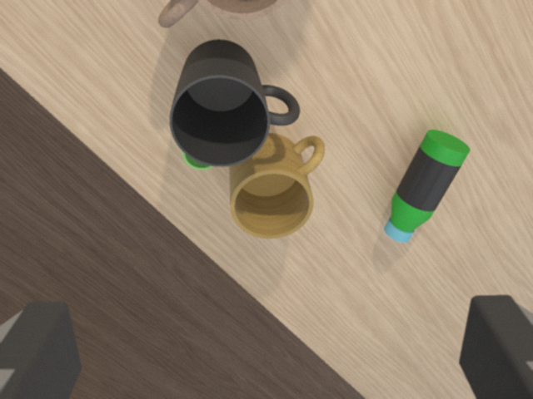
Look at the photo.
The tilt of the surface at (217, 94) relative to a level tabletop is 0 degrees.
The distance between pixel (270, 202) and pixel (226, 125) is 107 mm.
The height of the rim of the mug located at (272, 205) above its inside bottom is 67 mm.
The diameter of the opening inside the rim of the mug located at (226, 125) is 72 mm.
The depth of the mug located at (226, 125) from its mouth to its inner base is 95 mm.
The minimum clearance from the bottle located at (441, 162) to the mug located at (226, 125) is 142 mm.
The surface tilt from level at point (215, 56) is 88 degrees.
